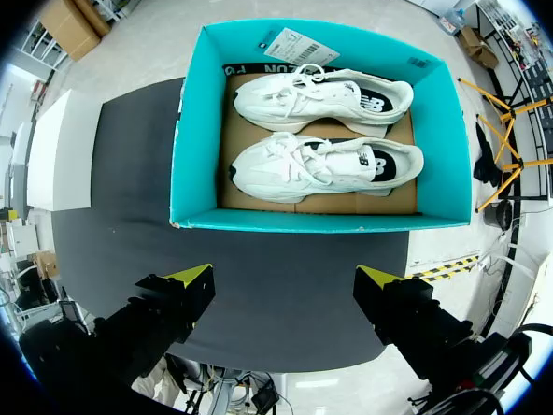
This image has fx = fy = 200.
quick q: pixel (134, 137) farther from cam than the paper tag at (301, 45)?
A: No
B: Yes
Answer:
B
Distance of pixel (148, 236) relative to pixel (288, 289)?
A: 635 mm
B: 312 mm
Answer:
B
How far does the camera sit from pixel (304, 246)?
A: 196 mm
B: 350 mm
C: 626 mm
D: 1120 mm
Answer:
B
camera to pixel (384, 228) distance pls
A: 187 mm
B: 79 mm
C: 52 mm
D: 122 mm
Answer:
A
